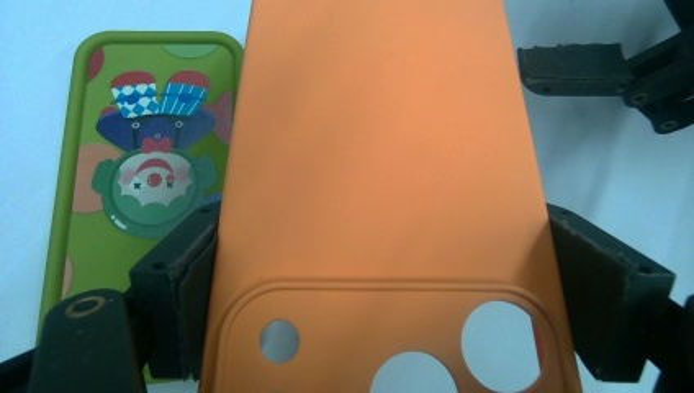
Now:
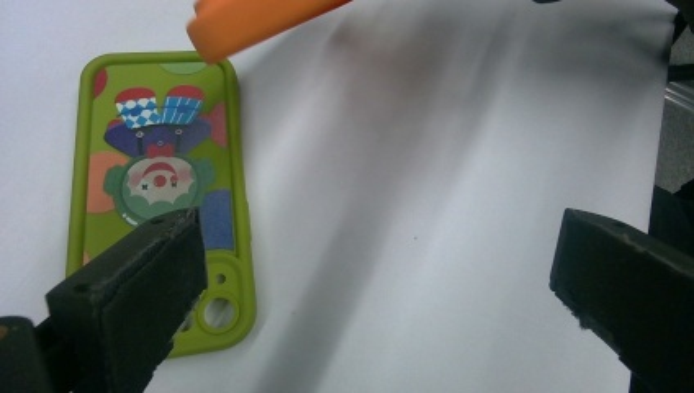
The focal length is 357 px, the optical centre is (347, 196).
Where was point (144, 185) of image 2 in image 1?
[137, 184]
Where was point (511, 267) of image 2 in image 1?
hidden
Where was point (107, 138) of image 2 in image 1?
[99, 128]
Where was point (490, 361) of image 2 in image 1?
out of view
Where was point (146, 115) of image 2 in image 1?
[144, 103]
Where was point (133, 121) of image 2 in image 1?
[129, 110]
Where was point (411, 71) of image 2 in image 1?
hidden
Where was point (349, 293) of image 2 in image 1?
hidden
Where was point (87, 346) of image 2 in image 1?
on the gripper
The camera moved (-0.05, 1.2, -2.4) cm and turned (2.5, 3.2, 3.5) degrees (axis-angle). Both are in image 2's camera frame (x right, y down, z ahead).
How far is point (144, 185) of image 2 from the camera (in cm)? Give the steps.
Match in image 1: (137, 184)
Lens distortion: small
With the camera's turn undone = (137, 184) rotated by (-2.5, -3.2, -3.5) degrees = (109, 213)
Shift in x = 109 - 144 = -35 px
Pixels from centre = 109 - 347 = -238 px
Depth = (focal length * move right - pixels from centre * move ahead) / shift = (357 * (-0.05) - (-238) * (-2.4)) / (-35) = (-17.85 - 571.2) / (-35) = -589.05 / (-35) = 16.8 cm
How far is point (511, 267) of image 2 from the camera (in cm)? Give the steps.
Match in image 1: hidden, so can't triangulate
Depth ~ 19.5 cm
